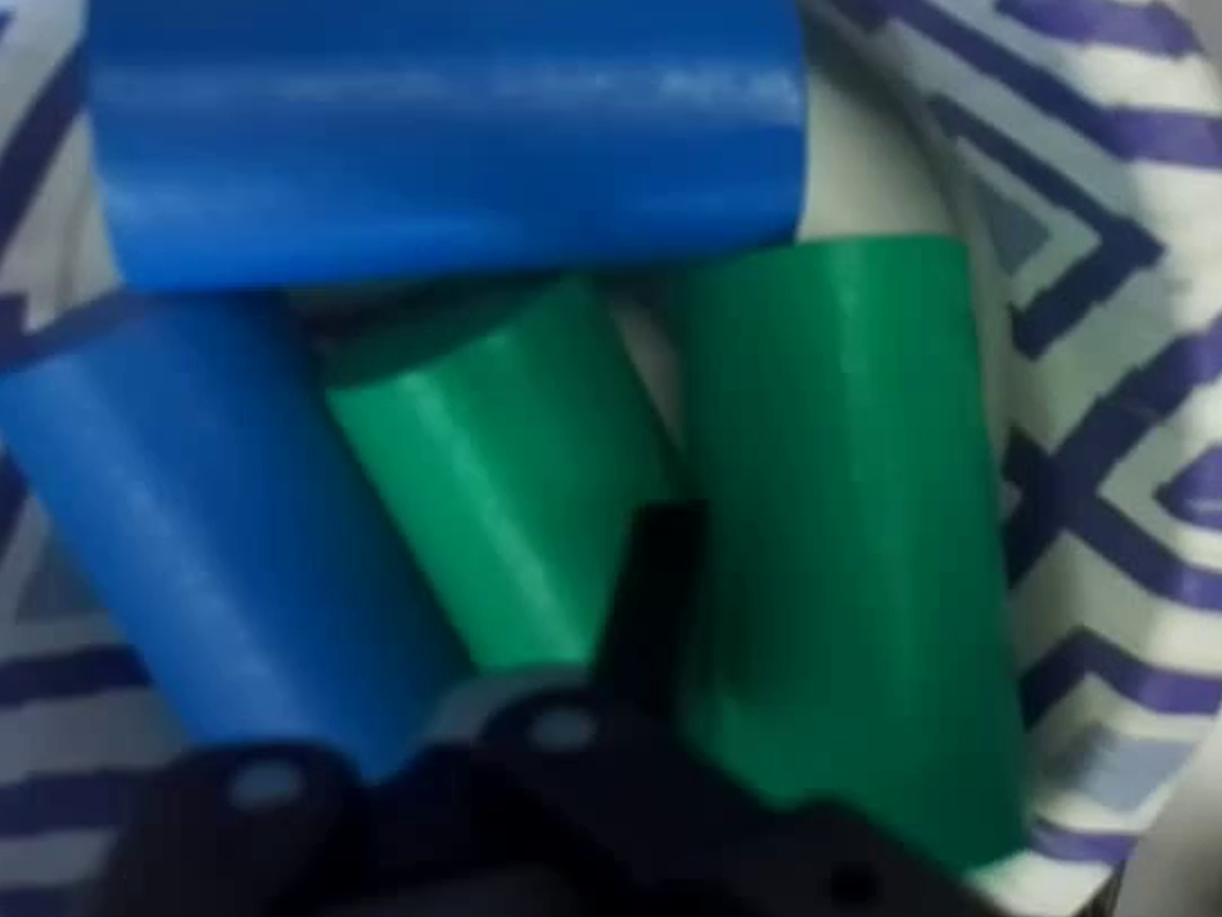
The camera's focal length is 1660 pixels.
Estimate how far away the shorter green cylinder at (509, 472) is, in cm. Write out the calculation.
Physical size: about 2.7 cm
Endpoints: (400, 530), (650, 398)
Apparent size = sqrt((650 - 400)^2 + (530 - 398)^2) = 283 px
Distance = focal length * physical size / apparent size = 1660 * 2.7 / 283 = 15.8 cm
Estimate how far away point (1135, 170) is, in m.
0.146
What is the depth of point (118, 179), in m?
0.137
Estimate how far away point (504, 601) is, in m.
0.159
